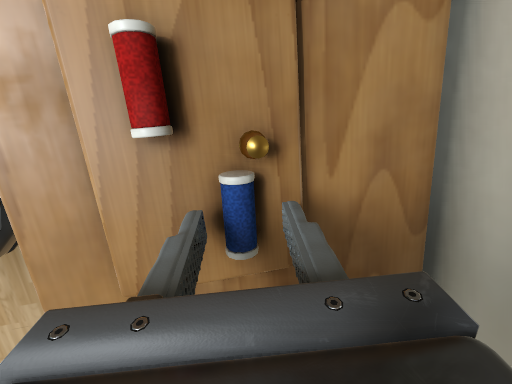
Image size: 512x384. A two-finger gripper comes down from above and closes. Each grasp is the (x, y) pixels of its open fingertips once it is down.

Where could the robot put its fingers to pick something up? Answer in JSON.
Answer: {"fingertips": [[205, 214], [268, 207]]}

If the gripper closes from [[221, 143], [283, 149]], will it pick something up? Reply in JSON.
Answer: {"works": true}

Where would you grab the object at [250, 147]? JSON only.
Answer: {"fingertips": [[211, 136], [292, 151]]}

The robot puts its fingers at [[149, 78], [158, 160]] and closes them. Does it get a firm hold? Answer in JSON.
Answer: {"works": false, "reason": "finger_hits_object"}

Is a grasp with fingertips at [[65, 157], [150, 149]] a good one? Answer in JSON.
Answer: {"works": false, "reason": "finger_hits_object"}

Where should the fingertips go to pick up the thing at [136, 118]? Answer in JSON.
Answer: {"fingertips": [[106, 89], [185, 81]]}

